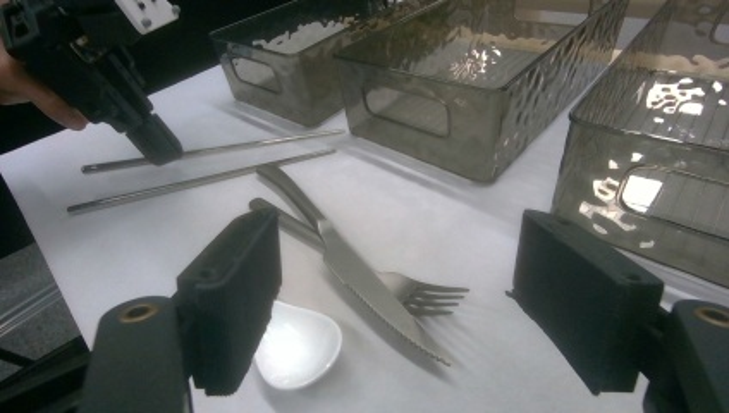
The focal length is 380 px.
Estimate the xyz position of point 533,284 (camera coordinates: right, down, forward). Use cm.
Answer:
(4.3, 2.0, 9.4)

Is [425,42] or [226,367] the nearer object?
[226,367]

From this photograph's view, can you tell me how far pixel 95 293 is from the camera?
25.3 cm

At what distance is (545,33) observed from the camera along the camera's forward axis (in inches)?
16.77

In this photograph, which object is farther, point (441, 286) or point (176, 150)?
point (176, 150)

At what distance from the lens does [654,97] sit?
0.33 m

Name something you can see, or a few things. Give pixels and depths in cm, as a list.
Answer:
- knife (361, 281): 22.2 cm

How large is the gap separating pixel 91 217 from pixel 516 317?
33.9 centimetres

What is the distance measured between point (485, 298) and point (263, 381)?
0.13 metres

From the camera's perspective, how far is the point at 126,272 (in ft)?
0.87

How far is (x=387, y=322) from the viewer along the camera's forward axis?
0.653ft

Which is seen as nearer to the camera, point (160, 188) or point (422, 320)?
point (422, 320)

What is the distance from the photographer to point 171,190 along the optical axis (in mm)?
330

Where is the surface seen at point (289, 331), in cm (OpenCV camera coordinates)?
(-4.2, 7.0, 20.9)

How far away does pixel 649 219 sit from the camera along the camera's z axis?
0.643 ft

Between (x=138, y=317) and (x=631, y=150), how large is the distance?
21.1cm

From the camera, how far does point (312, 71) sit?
345mm

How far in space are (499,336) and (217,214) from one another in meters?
0.22
